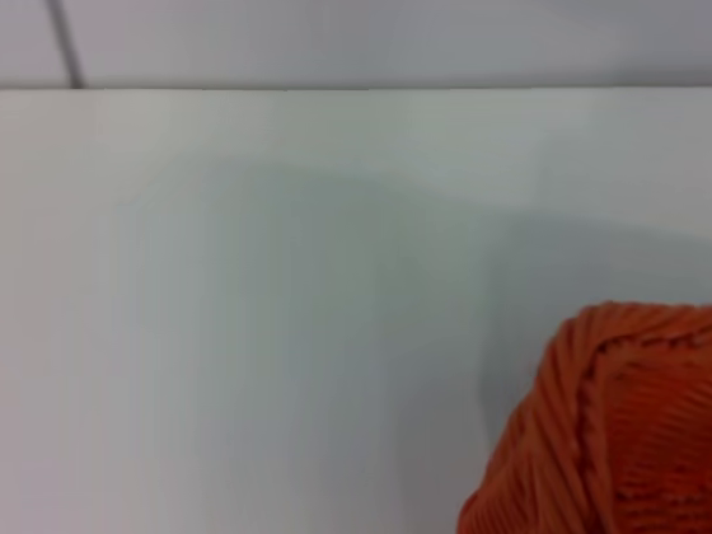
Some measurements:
The range from the camera to the point at [300, 258] is 14.4 inches.
The point at [129, 181] appears at a camera distance of 14.6 inches.
Relative to the camera, the point at [539, 103] sits at a depth of 16.8 inches.
As far as I can tell, the point at [543, 258] is 15.1 inches from the camera.
The camera sees the point at [396, 449] at a depth of 13.1 inches.
From the viewpoint of this photo, the point at [148, 165] is 14.8 inches away.
